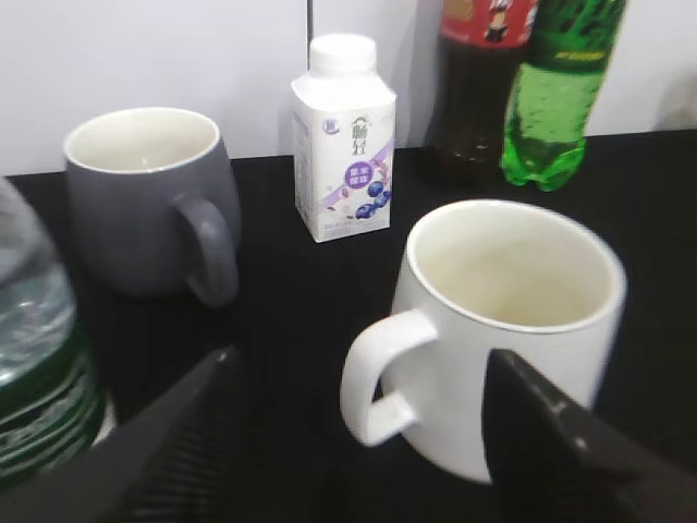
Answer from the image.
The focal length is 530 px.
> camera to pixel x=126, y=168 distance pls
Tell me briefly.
The depth is 310 millimeters.
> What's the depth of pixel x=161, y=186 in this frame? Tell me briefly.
Approximately 259 millimeters.
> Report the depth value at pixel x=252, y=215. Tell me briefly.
The camera is 370 millimeters from pixel x=252, y=215.
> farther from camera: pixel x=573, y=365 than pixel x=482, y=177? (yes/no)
No.
